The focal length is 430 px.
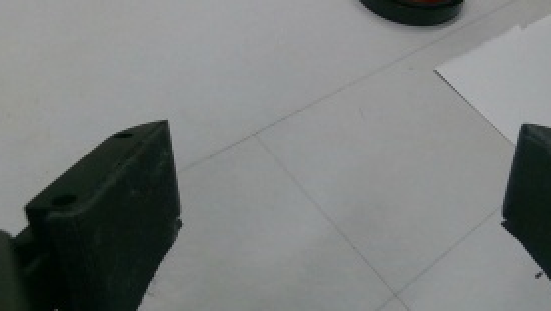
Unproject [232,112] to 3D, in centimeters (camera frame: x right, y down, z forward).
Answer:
(-1.9, -1.9, 20.4)

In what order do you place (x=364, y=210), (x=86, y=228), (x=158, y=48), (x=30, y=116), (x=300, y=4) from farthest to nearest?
(x=300, y=4) → (x=158, y=48) → (x=30, y=116) → (x=364, y=210) → (x=86, y=228)

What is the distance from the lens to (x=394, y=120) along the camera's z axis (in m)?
0.20

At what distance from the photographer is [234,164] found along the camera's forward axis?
0.19m

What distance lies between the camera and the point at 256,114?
20.4cm

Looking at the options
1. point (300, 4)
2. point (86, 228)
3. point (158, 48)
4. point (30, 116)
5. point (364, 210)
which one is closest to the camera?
point (86, 228)

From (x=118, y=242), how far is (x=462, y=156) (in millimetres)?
162

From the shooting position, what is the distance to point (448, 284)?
6.12 inches

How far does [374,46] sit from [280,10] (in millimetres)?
57

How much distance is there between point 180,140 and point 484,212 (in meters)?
0.13

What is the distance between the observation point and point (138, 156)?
0.09 meters

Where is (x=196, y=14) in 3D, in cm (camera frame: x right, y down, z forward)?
(-4.2, -7.6, 24.7)

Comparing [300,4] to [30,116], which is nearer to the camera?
[30,116]

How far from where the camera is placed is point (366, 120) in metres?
0.20

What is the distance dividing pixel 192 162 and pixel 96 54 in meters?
0.08

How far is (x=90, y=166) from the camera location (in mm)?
83

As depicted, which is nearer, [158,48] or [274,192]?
[274,192]

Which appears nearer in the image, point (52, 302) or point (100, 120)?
point (52, 302)

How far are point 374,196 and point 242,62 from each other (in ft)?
0.32

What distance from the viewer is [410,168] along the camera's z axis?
0.19 metres

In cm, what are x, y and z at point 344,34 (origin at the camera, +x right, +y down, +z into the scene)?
(3.8, -6.6, 24.2)

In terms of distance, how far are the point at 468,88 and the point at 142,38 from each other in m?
0.17

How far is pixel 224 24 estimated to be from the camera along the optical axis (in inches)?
9.54
